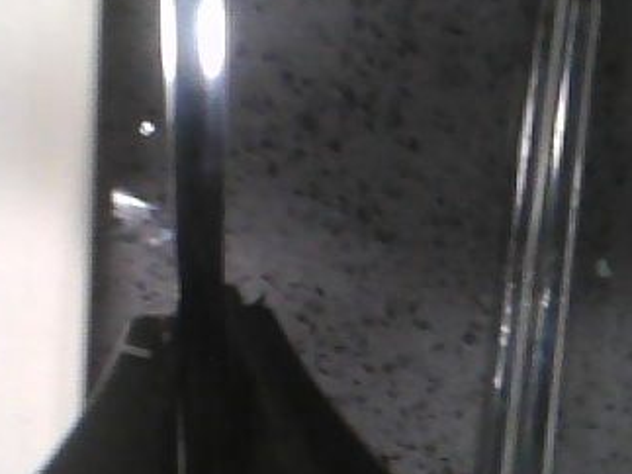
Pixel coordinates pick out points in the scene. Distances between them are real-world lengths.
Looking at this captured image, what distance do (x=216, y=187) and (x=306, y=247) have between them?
80 millimetres

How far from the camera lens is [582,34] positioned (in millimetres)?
174

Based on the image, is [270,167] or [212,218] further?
[270,167]

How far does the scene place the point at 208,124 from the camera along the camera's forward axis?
0.103 metres

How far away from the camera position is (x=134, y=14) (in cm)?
16.8

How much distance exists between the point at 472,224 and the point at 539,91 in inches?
1.06

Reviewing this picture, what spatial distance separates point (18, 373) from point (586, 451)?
0.110 m

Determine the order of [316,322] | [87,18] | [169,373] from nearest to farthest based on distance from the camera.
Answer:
[169,373]
[87,18]
[316,322]

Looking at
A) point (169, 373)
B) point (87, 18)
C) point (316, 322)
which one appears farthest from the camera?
point (316, 322)

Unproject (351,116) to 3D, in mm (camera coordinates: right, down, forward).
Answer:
(6, -22, 176)

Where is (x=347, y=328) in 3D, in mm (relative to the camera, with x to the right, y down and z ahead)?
(6, 17, 189)

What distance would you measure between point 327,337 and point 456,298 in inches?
0.99

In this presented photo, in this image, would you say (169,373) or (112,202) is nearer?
(169,373)

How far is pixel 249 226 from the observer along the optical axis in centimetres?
18.2

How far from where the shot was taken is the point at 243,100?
0.572 feet

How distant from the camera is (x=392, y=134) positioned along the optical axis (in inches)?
7.01

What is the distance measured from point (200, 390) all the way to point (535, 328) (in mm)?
100

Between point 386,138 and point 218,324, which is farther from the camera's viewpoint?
point 386,138

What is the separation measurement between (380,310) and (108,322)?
5.2 centimetres

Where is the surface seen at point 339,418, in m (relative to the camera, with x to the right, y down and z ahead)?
(0.002, 0.016, 0.092)

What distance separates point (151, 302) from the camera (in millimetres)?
186

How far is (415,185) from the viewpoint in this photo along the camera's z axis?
181 millimetres

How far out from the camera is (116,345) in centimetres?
18.8
